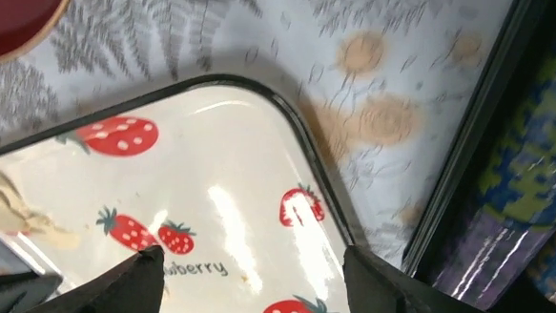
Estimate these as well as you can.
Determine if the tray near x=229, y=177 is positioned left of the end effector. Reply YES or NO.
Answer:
YES
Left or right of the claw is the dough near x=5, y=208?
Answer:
left
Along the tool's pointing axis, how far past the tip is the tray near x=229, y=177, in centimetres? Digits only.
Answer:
10.6
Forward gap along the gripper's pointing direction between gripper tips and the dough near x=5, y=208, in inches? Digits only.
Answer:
6.1
